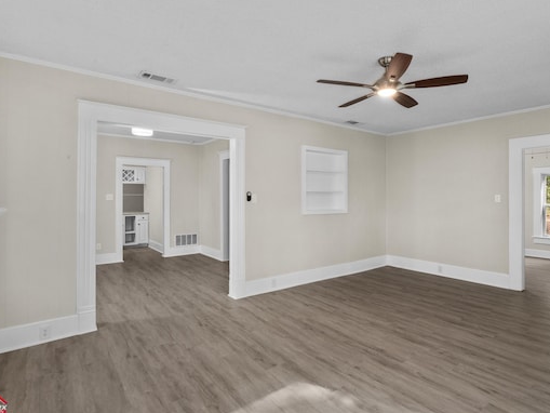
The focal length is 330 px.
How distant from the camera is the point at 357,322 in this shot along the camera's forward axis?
11.8 ft

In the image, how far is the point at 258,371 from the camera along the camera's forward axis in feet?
8.77

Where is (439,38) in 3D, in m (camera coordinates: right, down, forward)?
(1.31, -1.34, 2.49)

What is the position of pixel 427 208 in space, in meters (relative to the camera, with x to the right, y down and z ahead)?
(2.76, 0.03, 5.77)

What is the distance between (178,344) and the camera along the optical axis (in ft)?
10.5

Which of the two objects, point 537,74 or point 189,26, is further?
point 537,74

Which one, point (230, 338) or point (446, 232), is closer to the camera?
point (230, 338)

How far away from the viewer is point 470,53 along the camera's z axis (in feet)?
8.99

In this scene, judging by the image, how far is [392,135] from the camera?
20.7 ft

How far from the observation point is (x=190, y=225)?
776cm

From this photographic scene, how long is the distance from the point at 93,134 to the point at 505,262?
5.68 meters

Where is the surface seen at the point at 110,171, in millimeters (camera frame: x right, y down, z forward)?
(-3287, -719, 6880)

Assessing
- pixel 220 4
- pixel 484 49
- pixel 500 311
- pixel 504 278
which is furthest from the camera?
pixel 504 278

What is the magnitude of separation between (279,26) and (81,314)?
323cm

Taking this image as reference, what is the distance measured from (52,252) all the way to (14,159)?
0.90 metres

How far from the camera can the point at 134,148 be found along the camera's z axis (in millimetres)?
7121

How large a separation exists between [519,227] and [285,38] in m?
4.34

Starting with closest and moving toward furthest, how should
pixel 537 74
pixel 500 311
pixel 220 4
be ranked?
pixel 220 4 → pixel 537 74 → pixel 500 311

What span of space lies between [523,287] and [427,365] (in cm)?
316

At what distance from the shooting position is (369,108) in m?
4.58

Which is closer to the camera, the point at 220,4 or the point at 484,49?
the point at 220,4

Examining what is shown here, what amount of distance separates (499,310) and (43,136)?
17.3 ft

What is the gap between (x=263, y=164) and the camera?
4.73 meters
